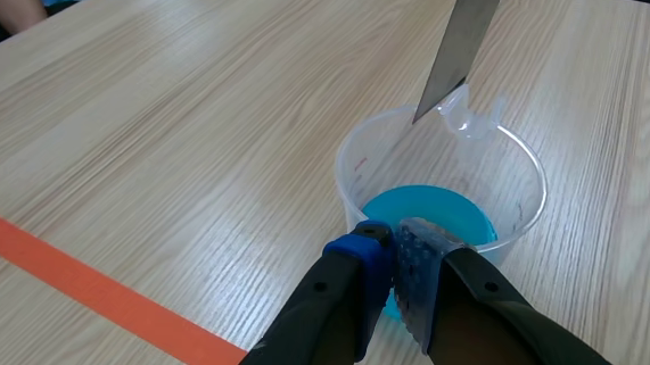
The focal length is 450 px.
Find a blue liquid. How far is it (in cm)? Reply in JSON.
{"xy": [443, 207], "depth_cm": 26.4}
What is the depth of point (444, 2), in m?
0.49
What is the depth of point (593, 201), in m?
0.31
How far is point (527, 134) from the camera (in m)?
0.35
